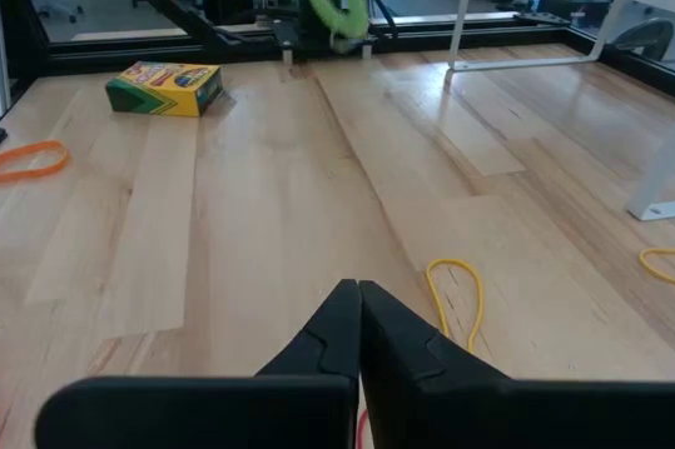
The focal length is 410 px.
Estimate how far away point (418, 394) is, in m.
0.056
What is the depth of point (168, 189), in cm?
31.6
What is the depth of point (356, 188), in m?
0.318
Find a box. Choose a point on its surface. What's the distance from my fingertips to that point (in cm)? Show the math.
Where the fingertips would meet: pixel (364, 295), depth ≈ 10.9 cm
Box: pixel (159, 88), depth ≈ 40.0 cm
Ahead = object depth - fingertip depth = 40.0 - 10.9 = 29.1 cm
Right of the fingertips ≈ -17.4 cm
Down from the fingertips ≈ -15.6 cm
Distance = √(ahead² + right² + down²) = √(29.1² + (-17.4)² + (-15.6)²) = 37.3 cm
